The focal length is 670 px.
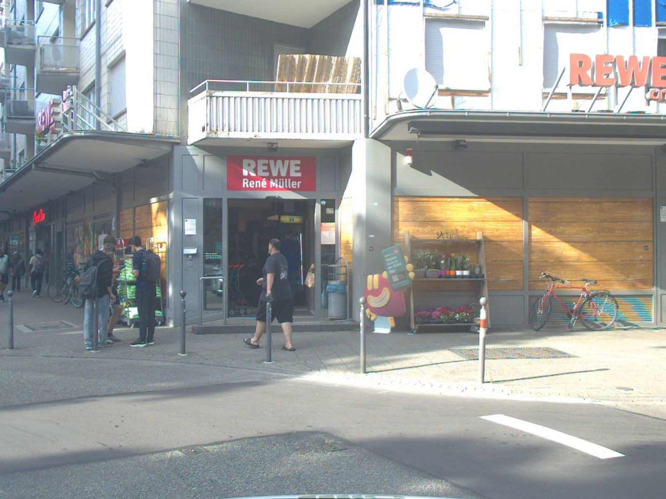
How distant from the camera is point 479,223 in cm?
1306

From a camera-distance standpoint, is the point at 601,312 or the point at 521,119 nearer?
the point at 521,119

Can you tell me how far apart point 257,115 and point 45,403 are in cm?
726

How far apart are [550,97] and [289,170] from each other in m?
5.30

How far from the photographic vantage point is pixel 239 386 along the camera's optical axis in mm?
7776

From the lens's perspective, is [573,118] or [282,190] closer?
[573,118]

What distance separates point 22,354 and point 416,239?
276 inches

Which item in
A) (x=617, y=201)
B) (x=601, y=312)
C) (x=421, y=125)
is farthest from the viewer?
(x=617, y=201)

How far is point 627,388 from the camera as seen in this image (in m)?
7.52

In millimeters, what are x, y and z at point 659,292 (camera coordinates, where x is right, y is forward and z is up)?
(6482, 13530, -812)

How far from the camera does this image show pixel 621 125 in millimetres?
11619

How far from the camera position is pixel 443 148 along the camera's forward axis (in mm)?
12945

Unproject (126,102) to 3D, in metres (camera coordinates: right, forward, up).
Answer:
(-4.62, 14.94, 3.14)

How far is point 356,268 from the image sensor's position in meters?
13.1

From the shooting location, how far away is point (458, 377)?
8165 mm

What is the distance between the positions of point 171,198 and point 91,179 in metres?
5.94

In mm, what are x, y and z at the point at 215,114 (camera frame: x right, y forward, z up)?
(-2218, 12632, 2433)

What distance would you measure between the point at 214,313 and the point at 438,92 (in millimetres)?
5992

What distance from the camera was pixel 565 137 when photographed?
11.6m

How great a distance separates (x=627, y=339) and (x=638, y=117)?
3561 mm

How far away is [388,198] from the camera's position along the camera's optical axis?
12.7 metres

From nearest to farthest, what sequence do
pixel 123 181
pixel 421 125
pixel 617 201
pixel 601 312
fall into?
pixel 421 125 < pixel 601 312 < pixel 617 201 < pixel 123 181

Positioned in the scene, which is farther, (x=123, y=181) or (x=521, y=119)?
(x=123, y=181)
